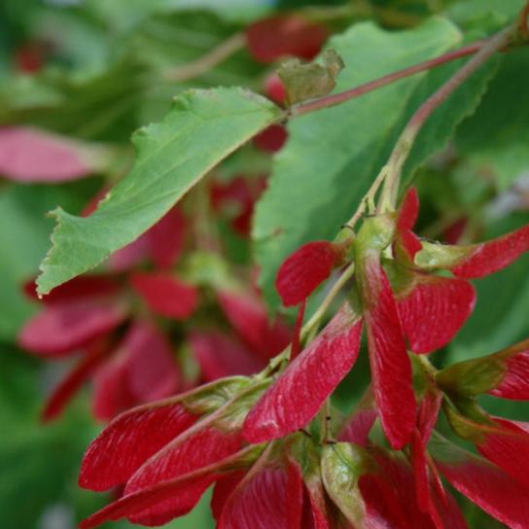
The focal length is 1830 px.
the leaf stem at x=382, y=81 actual length (cm) = 2.9
3D distance between the leaf stem at x=382, y=81 and the out-of-focus leaf at x=356, y=138 (cm) = 2.8
